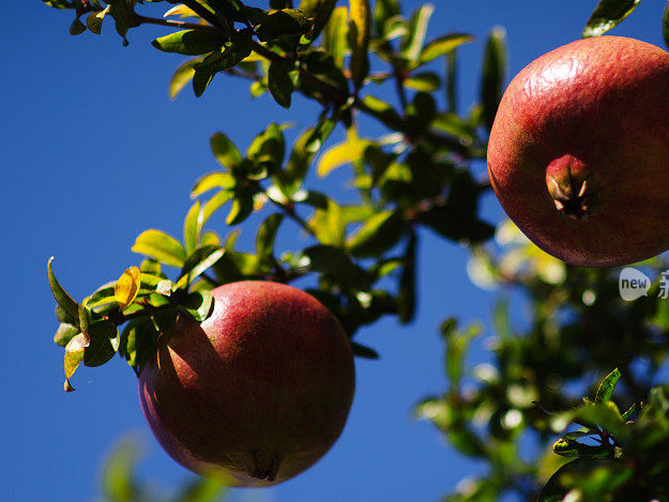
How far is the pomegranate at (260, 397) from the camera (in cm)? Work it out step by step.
Edge pixels: (138, 384), (355, 384)
Actual size: about 8.4 cm
Size in the image = 355 - 138 = 217 px
Focal length: about 5730 px
Distance from the camera = focal length * actual size / size in the image = 5730 * 8.4 / 217 = 221.8 cm
